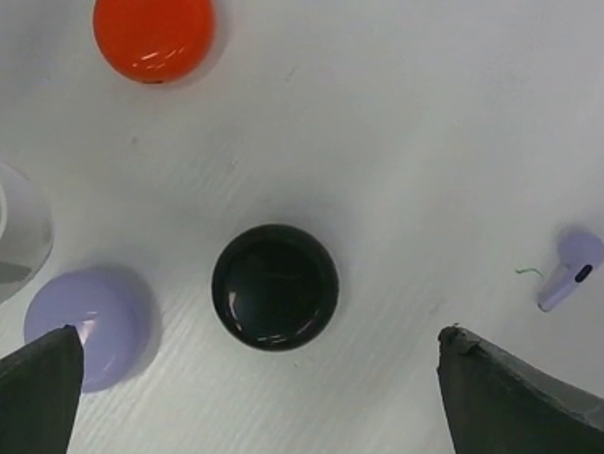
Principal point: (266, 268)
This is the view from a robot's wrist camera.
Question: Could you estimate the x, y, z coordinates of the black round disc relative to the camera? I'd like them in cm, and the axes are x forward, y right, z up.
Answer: [23.6, 0.3, -0.4]

